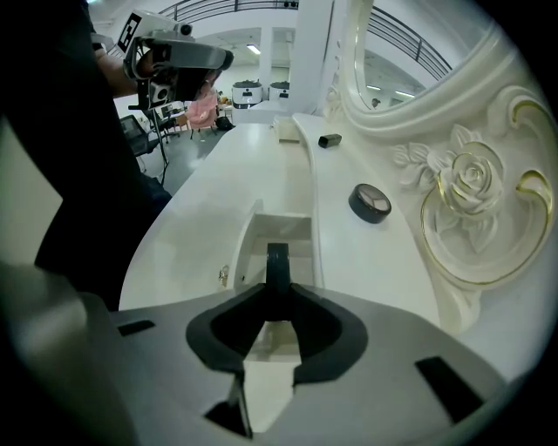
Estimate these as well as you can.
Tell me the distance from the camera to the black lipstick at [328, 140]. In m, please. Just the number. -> 0.226
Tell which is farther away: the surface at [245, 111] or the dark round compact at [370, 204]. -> surface at [245, 111]
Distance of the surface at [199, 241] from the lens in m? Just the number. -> 0.181
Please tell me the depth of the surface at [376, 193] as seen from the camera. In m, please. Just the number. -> 0.136
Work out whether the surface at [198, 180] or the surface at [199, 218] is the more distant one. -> surface at [198, 180]
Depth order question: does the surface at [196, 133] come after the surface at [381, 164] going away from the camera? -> yes
